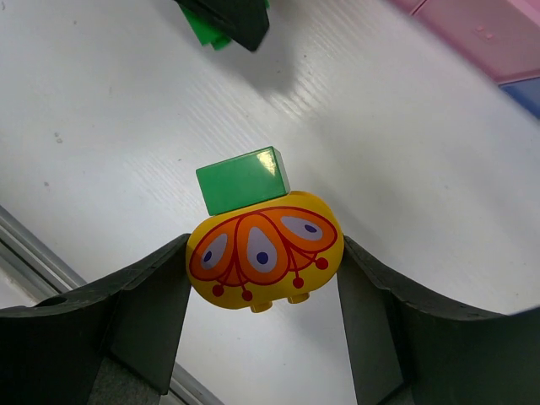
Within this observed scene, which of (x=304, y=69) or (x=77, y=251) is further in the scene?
(x=77, y=251)

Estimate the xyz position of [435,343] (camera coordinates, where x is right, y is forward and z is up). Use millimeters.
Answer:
(26, 54, -24)

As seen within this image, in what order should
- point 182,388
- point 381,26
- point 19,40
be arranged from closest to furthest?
1. point 381,26
2. point 19,40
3. point 182,388

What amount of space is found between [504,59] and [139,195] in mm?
261

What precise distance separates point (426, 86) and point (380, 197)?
0.082 m

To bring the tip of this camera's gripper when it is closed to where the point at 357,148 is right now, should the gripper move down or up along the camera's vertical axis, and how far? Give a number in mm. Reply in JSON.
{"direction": "up", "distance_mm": 56}

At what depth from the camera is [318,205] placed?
0.405 feet

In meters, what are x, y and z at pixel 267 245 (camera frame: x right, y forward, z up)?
(-0.004, 0.125, -0.017)

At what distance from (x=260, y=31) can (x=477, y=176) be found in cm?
18.8

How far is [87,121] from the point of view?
25.1 centimetres

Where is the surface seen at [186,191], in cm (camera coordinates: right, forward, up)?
(-7.0, 25.6, 0.7)

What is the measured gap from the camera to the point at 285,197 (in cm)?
12.4

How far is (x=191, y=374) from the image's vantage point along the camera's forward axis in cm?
29.4

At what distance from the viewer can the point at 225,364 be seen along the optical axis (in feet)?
0.945

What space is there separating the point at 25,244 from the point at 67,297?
26.1cm

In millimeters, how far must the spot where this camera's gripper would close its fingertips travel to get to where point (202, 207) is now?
121

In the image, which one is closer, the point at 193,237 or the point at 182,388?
the point at 193,237

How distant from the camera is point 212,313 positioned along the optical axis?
27.8cm

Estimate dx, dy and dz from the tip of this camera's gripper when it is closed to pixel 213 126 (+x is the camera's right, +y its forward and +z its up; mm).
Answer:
(-41, 94, 73)

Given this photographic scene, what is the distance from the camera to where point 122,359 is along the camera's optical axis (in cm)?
8.0

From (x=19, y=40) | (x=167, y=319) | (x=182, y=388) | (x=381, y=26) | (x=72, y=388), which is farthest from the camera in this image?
(x=182, y=388)

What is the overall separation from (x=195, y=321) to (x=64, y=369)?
0.234 m

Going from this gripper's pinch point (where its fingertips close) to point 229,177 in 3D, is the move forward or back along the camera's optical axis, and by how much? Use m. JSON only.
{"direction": "back", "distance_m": 0.025}

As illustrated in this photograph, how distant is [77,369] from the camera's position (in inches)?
2.51

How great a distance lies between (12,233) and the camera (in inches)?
11.02

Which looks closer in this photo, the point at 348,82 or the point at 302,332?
the point at 348,82

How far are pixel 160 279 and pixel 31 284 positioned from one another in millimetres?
258
